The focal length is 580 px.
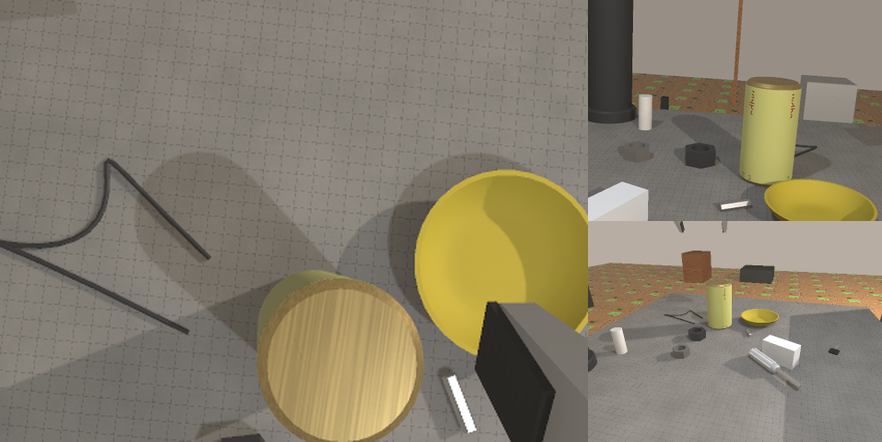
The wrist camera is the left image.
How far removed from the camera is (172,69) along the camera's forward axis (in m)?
0.352

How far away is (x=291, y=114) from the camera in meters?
0.354

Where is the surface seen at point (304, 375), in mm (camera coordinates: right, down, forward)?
(4, 59, 225)

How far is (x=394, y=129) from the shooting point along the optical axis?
35.8 centimetres

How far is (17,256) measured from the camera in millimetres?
340

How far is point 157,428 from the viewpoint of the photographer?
1.113 feet

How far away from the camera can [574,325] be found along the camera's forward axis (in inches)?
13.22

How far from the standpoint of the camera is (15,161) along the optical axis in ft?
1.125

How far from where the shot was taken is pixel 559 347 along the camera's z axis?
9.0 centimetres

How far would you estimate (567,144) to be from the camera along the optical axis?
36.4 centimetres
